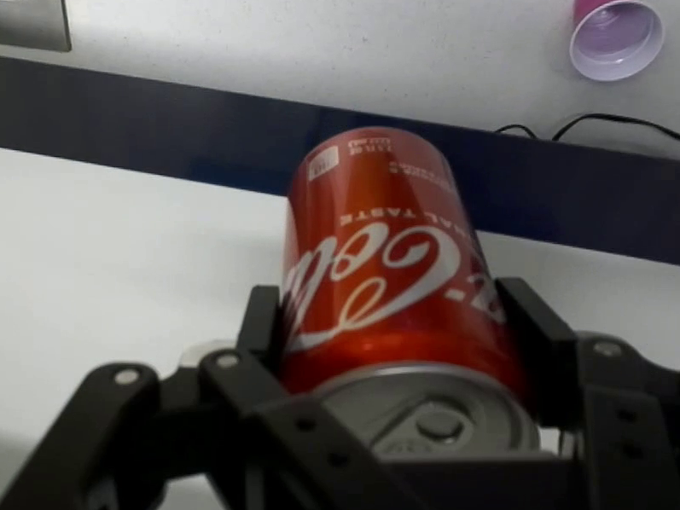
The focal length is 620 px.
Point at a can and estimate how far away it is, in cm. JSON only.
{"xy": [388, 290], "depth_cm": 13.7}
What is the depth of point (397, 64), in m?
0.873
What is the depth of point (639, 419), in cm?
9.3
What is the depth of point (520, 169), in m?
0.256
